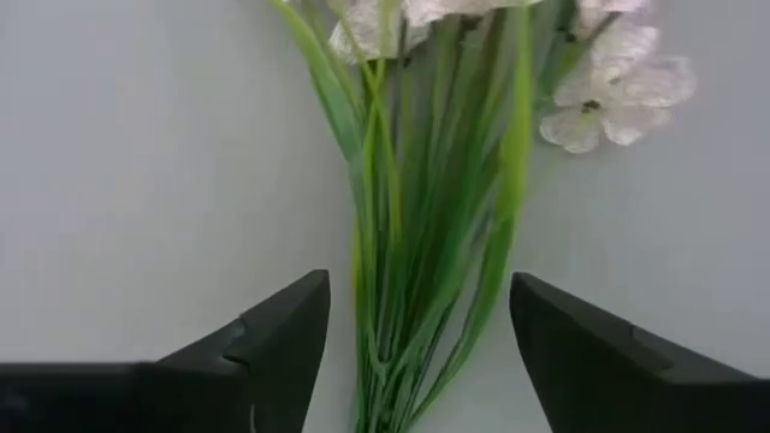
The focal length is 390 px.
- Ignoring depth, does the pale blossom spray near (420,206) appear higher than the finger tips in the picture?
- Yes.
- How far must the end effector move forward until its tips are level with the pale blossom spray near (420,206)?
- 8 mm forward.
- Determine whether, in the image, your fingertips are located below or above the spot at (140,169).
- The fingertips appear below the spot at (140,169) in the image.
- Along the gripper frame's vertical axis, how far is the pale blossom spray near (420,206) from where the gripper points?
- Nudge it 20 mm up.
